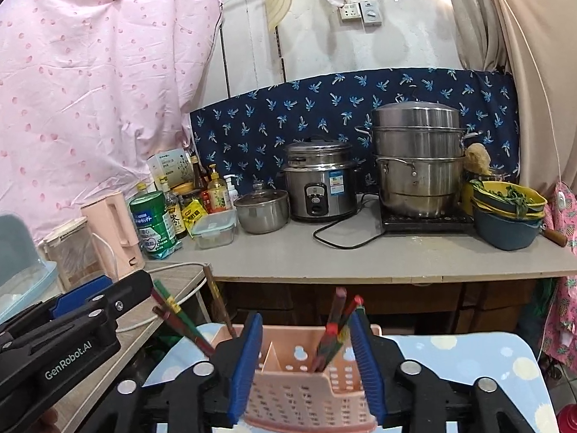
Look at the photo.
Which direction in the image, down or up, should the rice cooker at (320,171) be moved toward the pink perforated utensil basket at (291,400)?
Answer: down
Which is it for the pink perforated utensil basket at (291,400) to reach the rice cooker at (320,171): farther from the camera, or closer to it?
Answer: farther
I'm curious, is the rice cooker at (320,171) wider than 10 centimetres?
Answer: yes
